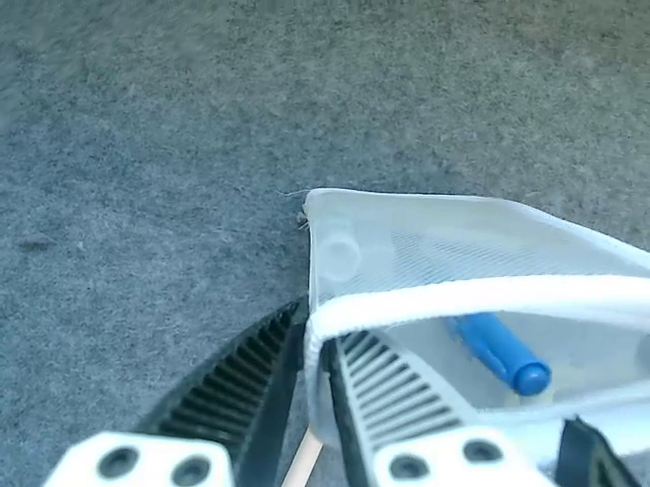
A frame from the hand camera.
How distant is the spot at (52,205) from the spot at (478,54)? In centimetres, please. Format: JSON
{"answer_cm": 30.4}

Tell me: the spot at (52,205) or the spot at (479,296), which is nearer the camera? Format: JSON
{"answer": "spot at (479,296)"}

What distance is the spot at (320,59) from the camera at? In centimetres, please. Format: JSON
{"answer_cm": 31.8}

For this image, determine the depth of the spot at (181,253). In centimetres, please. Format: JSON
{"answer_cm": 29.2}

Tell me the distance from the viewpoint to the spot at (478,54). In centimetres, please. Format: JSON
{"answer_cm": 32.1}

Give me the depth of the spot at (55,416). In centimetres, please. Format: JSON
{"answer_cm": 27.3}

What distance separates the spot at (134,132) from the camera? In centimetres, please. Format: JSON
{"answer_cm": 30.6}

